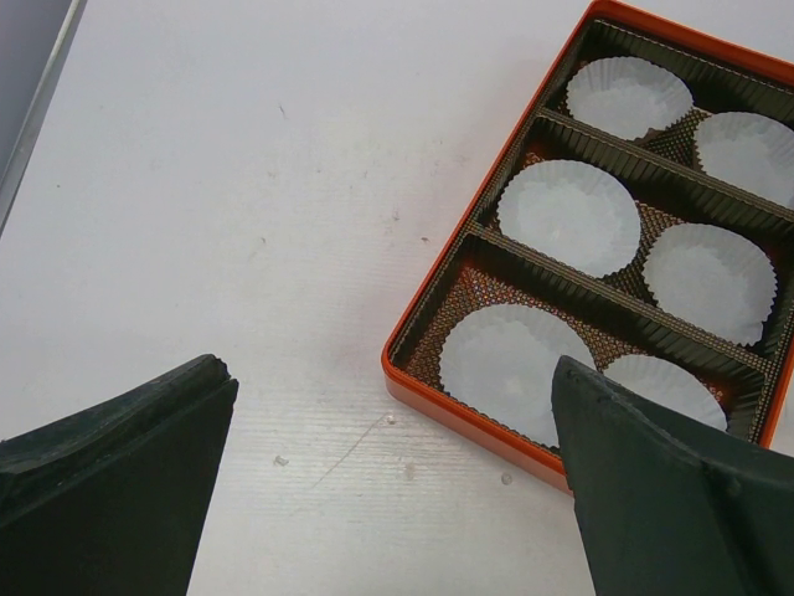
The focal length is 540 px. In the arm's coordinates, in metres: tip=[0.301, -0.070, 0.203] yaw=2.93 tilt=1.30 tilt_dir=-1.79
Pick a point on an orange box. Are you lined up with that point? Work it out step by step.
Orange box: at (486, 272)
Spot straight below the gripper: (397, 461)
Error right in the image ≈ 0.057 m
Error up in the image ≈ 0.119 m
Image right, in the arm's axes = (cos(yaw), sin(yaw)) = (cos(2.93), sin(2.93)) = (-0.978, 0.210)
Image up, in the arm's axes = (-sin(yaw), cos(yaw)) = (-0.210, -0.978)
Move = error right × image right + error up × image up = 0.057 × (-0.978, 0.210) + 0.119 × (-0.210, -0.978) = (-0.081, -0.104) m
New position = tip + move = (0.301, -0.070) + (-0.081, -0.104) = (0.220, -0.174) m
Length of the move = √((-0.081)² + (-0.104)²) = 0.132 m
Lined up (within 0.02 m)? 0.132 ≥ 0.02, so no
